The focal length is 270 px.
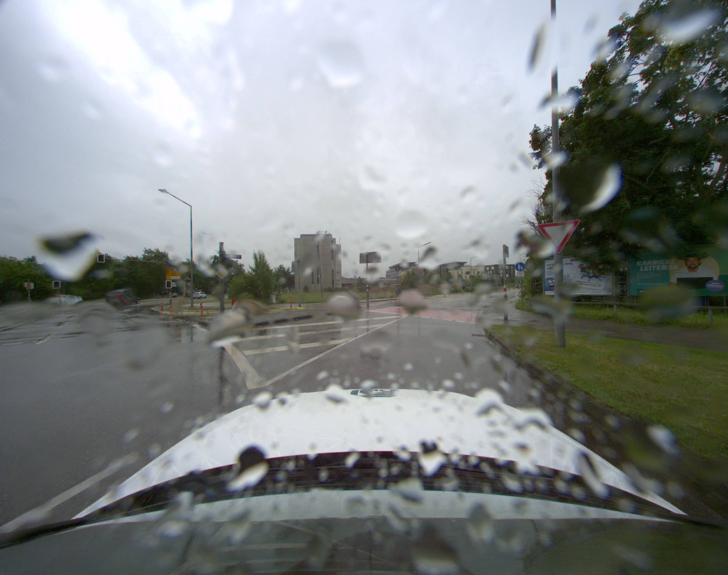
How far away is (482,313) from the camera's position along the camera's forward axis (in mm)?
15961

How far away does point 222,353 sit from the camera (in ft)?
34.8

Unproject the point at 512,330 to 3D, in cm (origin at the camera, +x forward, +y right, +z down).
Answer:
(935, 493, 151)

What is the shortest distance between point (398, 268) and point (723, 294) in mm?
18651

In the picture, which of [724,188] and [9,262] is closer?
[724,188]

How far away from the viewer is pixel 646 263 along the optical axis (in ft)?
51.4

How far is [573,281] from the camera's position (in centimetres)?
1812

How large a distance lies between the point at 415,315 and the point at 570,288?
1134cm

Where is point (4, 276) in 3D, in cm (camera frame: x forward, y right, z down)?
(4388, -5874, -146)

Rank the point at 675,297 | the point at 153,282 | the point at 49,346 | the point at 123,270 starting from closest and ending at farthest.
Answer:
the point at 49,346, the point at 675,297, the point at 123,270, the point at 153,282

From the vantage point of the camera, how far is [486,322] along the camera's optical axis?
12387 mm

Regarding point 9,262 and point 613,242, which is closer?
point 613,242

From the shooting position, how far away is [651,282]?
51.0 ft

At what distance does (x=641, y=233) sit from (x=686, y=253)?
1982mm

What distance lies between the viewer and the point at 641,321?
10552mm

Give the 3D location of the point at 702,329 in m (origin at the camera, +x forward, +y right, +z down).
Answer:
(8.97, 10.98, 1.42)

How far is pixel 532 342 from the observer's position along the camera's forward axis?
6.98 m

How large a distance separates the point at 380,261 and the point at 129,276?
70957 millimetres

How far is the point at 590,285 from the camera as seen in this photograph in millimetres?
17494

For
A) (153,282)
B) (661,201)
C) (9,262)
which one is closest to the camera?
(661,201)

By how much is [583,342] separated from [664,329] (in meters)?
4.42

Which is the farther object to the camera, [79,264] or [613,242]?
[79,264]

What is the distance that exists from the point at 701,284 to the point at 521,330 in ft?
43.3
